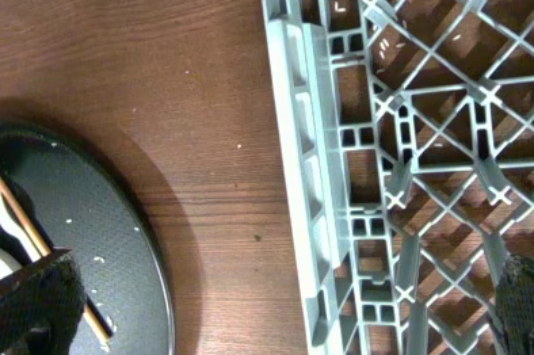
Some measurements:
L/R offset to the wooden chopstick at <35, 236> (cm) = left: 25.8
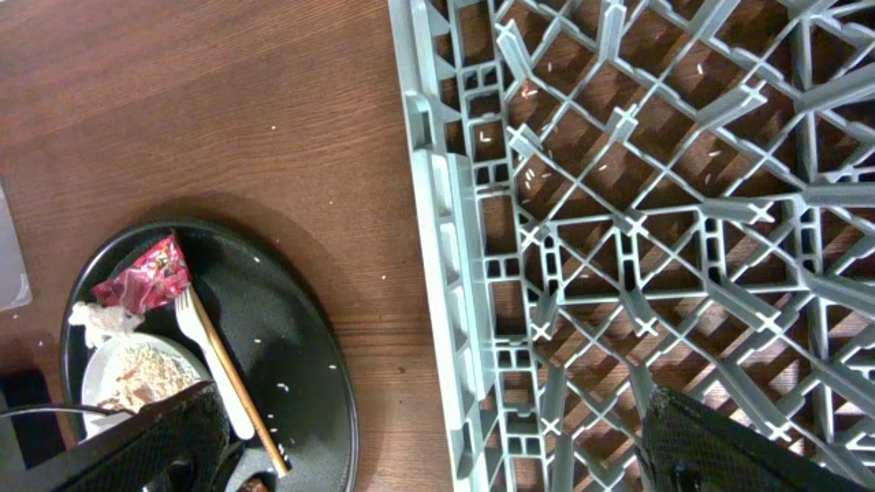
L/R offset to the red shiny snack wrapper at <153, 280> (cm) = left: 27.2
